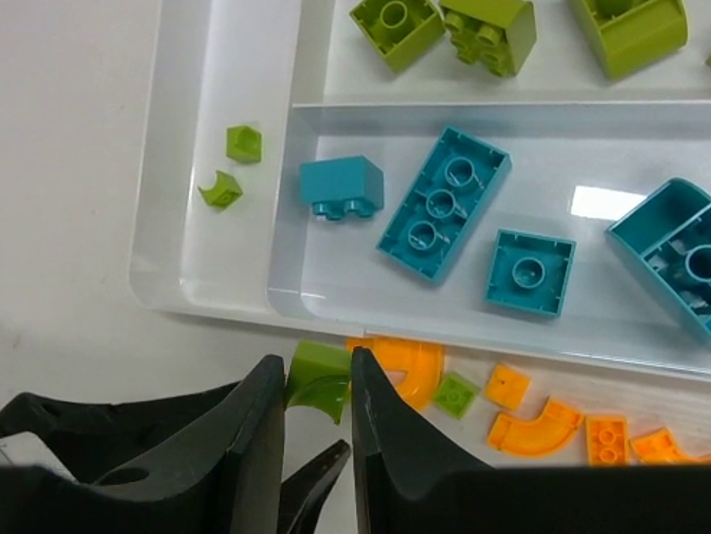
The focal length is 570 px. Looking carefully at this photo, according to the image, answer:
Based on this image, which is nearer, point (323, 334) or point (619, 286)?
point (619, 286)

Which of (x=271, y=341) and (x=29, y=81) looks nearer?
(x=271, y=341)

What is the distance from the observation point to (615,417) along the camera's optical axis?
9.50 inches

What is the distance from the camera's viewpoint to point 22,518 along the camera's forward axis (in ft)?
0.116

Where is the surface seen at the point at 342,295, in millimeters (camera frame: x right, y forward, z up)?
(-7, 290, -14)

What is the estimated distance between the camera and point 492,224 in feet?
0.878

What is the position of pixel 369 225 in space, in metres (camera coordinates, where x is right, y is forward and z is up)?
(0.007, 0.288, 0.020)

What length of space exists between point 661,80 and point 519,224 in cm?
8.4

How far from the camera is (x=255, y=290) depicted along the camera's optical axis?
1.020 ft

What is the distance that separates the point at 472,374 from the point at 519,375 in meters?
0.024

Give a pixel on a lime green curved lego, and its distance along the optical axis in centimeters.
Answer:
(319, 370), 14.8 centimeters

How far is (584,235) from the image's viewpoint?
9.99 inches

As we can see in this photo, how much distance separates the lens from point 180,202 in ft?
1.065

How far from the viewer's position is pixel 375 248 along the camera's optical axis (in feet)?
0.939

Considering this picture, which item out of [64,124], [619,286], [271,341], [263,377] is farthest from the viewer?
[64,124]

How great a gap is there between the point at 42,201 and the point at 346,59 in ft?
0.747

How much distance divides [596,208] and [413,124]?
0.299 ft

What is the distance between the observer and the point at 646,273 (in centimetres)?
21.5
